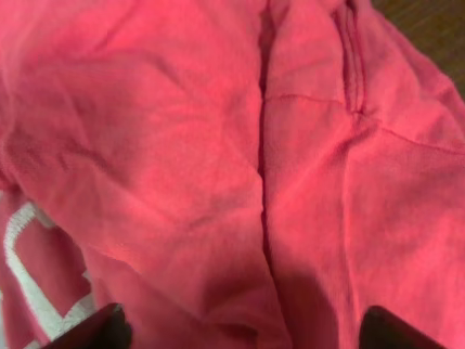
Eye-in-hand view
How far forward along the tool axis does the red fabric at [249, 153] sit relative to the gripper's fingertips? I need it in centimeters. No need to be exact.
~5 cm
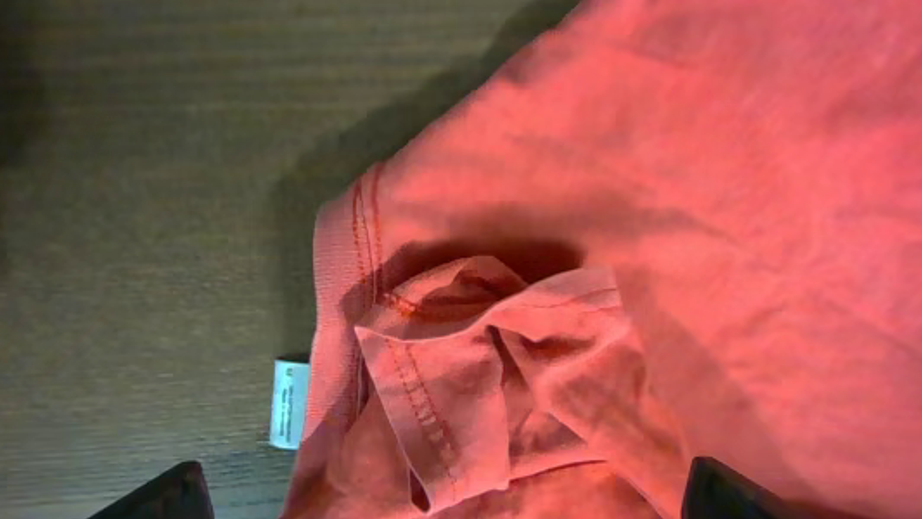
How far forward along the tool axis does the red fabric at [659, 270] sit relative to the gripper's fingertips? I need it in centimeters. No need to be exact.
~12 cm
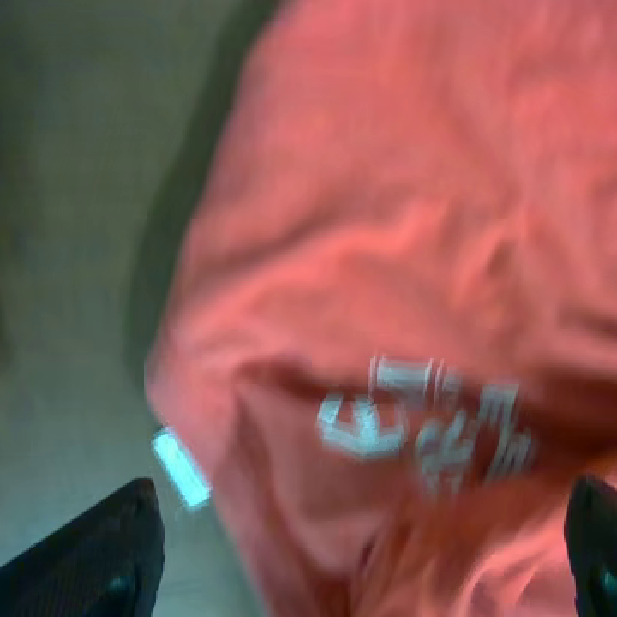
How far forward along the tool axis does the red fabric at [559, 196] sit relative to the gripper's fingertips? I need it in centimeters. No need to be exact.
~17 cm
